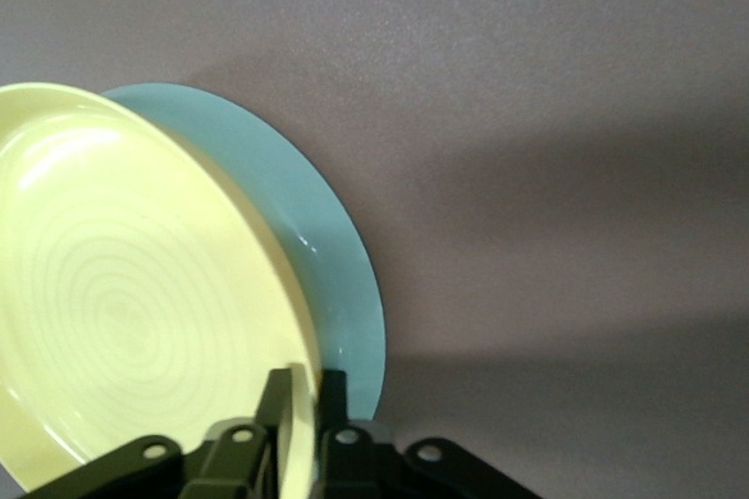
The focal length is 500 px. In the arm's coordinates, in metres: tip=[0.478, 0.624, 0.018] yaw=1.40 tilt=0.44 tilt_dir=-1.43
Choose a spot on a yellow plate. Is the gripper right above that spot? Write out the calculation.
Yellow plate: pixel (115, 297)
Where the gripper would land: (309, 402)
Offset right in the image ≈ -0.092 m
Offset up in the image ≈ 0.020 m
Image right, in the arm's axes = (cos(yaw), sin(yaw)) = (cos(1.40), sin(1.40)) = (0.170, 0.985)
Image up, in the arm's axes = (-sin(yaw), cos(yaw)) = (-0.985, 0.170)
Move = offset right × image right + offset up × image up = -0.092 × (0.170, 0.985) + 0.020 × (-0.985, 0.170) = (-0.035, -0.087) m
Target = tip + move = (0.478, 0.624) + (-0.035, -0.087) = (0.443, 0.537) m
Distance to move = √((-0.035)² + (-0.087)²) = 0.094 m
Lined up (within 0.02 m)? 0.094 ≥ 0.02, so no
